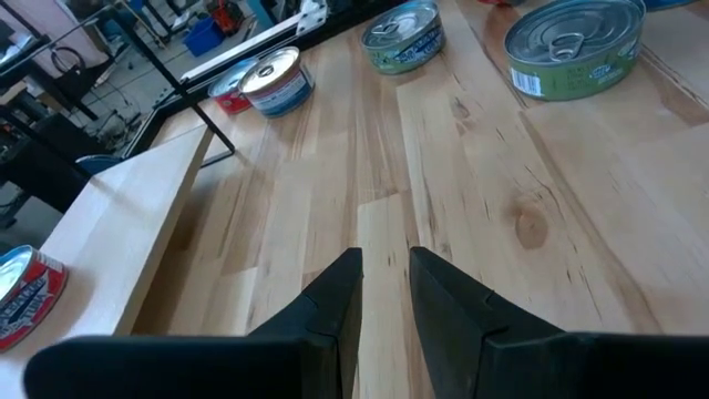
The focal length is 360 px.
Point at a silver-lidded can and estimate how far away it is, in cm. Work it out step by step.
Location: (404, 37)
Opposite edges: (368, 56), (440, 20)
Apparent size = √((440 - 368)² + (56 - 20)²) = 80 px
Physical size ≈ 8.0 cm
Depth = focal length · physical size / apparent size = 360 · 8.0 / 80 = 36.0 cm
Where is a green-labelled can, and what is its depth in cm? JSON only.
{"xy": [572, 42], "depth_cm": 24.3}
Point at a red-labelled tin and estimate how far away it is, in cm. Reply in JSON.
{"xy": [33, 275], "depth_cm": 29.1}
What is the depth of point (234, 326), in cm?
25.6
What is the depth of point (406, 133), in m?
0.309
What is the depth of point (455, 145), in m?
0.274
